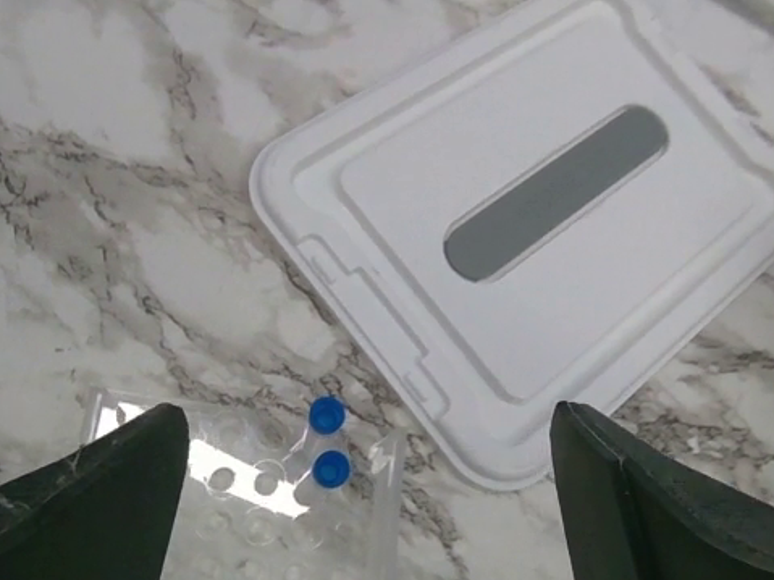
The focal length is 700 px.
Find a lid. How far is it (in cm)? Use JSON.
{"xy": [535, 202], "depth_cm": 38.0}
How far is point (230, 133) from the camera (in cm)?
36.7
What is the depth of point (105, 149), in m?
0.348
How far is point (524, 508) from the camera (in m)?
0.345
